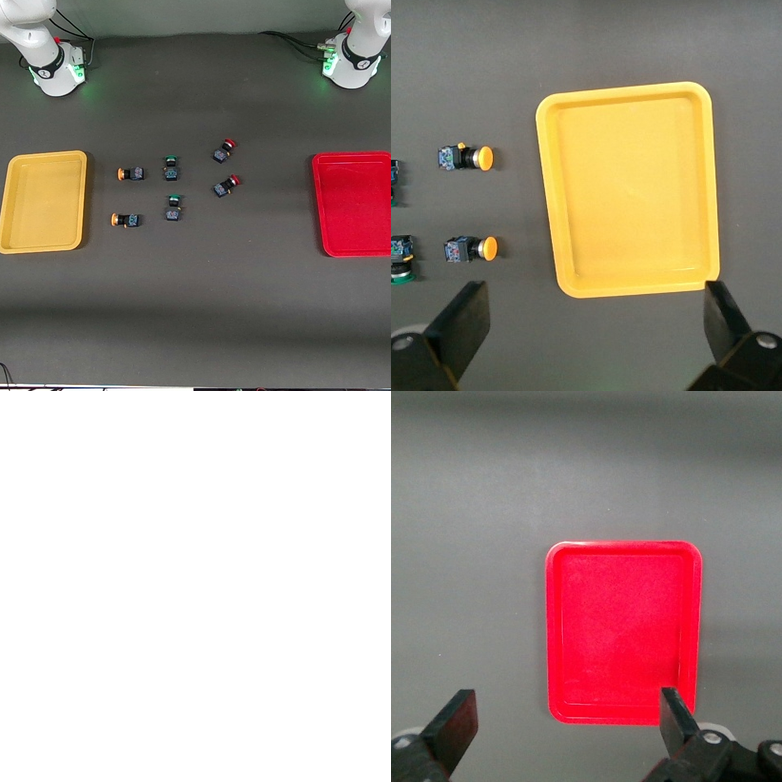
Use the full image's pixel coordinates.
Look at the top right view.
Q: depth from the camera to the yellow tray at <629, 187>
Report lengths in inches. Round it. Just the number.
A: 24
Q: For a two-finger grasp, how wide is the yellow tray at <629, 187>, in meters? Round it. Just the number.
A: 0.27
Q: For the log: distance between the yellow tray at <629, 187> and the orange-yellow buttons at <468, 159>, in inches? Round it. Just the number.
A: 10
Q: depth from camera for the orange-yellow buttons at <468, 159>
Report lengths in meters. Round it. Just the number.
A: 0.58
